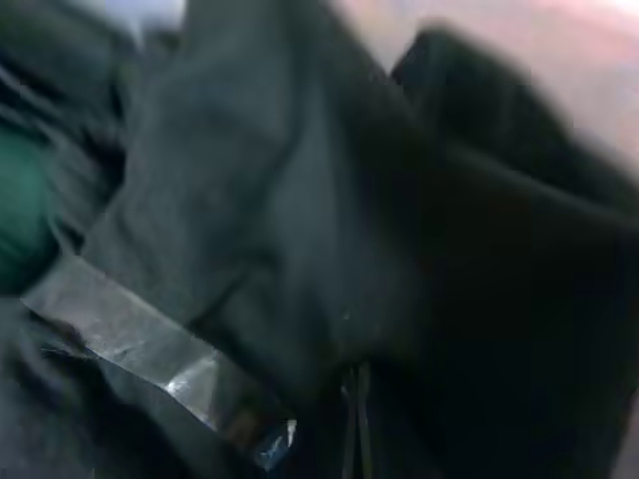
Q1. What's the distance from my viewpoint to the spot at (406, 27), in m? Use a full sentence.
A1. Measured from the camera, the spot at (406, 27) is 0.228 m away.

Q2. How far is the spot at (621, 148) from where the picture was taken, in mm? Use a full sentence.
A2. The spot at (621, 148) lies at roughly 226 mm from the camera.

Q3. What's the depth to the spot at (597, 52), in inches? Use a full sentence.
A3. Measured from the camera, the spot at (597, 52) is 9.4 in away.

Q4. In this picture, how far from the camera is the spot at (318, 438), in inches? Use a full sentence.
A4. The range from the camera to the spot at (318, 438) is 2.4 in.

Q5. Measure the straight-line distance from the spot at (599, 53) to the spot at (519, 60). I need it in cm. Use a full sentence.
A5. The 3D distance between the spot at (599, 53) and the spot at (519, 60) comes to 5.5 cm.

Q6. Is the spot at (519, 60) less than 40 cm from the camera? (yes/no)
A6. yes

